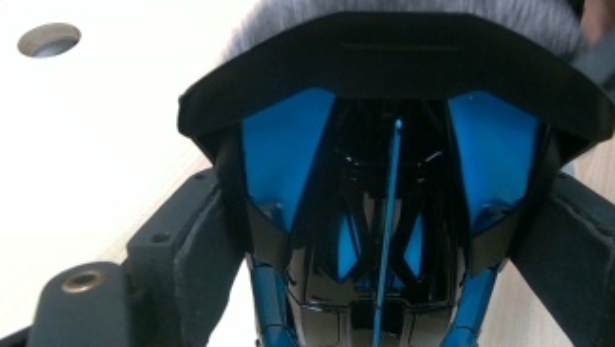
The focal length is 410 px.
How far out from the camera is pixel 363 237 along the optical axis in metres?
0.08

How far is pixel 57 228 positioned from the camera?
261 mm

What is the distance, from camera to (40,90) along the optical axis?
331mm

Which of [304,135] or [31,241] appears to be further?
[31,241]

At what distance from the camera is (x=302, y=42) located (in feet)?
0.20

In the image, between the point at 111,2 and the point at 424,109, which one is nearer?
the point at 424,109

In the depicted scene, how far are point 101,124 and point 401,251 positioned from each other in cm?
29.3

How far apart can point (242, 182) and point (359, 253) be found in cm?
2.6

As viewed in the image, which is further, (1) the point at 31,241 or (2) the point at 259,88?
(1) the point at 31,241

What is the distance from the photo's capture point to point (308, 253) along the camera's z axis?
80 mm

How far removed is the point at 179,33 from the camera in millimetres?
377

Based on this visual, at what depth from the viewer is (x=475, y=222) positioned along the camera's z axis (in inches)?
2.98

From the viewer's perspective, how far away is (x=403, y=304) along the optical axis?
0.08 meters

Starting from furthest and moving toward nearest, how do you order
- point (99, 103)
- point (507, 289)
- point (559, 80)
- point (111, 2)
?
1. point (111, 2)
2. point (99, 103)
3. point (507, 289)
4. point (559, 80)

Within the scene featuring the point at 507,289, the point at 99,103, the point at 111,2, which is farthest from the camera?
the point at 111,2

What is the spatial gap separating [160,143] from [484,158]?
0.27 metres

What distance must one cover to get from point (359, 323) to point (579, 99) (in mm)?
58

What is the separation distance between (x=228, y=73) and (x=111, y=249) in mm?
224

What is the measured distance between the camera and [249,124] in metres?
0.07

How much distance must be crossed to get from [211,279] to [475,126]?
55mm

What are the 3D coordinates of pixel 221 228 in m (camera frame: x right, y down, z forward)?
(-0.017, 0.011, 0.081)

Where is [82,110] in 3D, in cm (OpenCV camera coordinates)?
(-16.9, -4.7, 31.8)

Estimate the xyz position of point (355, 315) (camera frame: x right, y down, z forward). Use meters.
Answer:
(0.010, 0.029, 0.083)
